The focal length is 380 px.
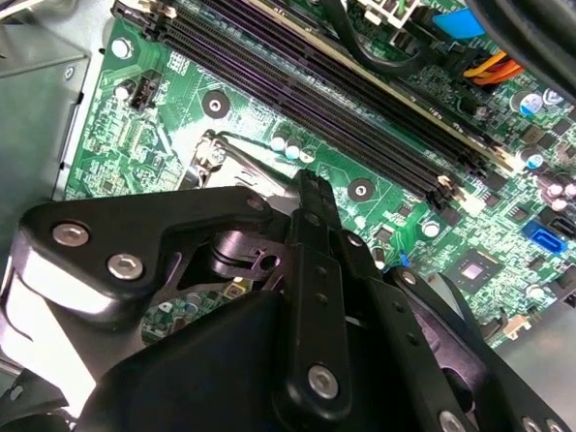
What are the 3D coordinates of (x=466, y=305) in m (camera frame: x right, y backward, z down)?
(0.071, -0.153, 0.036)

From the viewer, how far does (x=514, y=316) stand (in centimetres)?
20.3

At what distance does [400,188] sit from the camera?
0.575 feet

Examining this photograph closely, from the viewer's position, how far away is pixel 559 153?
161 millimetres

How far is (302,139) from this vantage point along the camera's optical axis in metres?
0.17

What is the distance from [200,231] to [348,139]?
0.09 metres

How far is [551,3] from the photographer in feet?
0.27

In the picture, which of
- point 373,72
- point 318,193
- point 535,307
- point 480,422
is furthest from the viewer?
point 535,307

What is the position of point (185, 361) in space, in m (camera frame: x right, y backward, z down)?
(-0.017, -0.063, 0.024)

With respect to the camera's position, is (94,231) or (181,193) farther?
(181,193)

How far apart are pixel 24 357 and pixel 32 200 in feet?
0.46

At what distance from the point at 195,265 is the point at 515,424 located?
8.5cm

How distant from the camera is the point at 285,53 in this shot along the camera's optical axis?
0.15 m

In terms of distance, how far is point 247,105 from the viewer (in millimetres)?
163

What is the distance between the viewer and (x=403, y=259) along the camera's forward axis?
7.32 inches

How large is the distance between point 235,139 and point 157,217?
0.300 ft

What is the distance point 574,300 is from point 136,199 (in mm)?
203

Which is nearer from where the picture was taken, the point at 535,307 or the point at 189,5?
the point at 189,5

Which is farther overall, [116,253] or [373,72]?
[373,72]

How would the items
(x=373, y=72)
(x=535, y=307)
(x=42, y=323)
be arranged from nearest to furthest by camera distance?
(x=42, y=323) → (x=373, y=72) → (x=535, y=307)

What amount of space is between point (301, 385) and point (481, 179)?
0.12 metres

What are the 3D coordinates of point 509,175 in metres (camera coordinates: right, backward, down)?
(0.095, -0.165, -0.017)

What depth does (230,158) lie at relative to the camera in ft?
0.56
